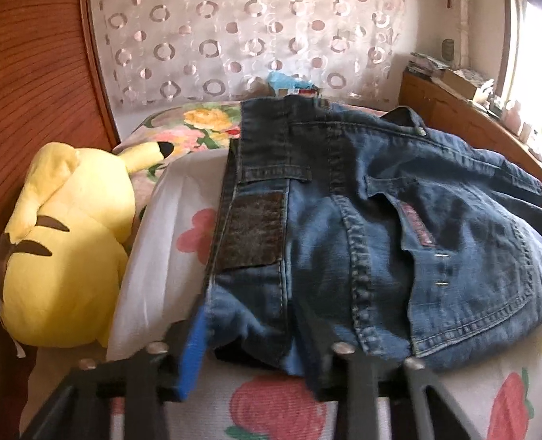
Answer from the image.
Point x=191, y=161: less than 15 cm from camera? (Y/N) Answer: N.
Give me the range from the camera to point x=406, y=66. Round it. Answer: 157 cm.
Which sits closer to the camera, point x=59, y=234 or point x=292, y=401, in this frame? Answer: Point x=292, y=401.
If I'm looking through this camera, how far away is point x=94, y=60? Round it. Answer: 58 cm.
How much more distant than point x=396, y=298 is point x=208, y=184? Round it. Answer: 9 cm.
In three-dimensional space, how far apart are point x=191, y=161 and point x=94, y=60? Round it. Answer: 87 cm.
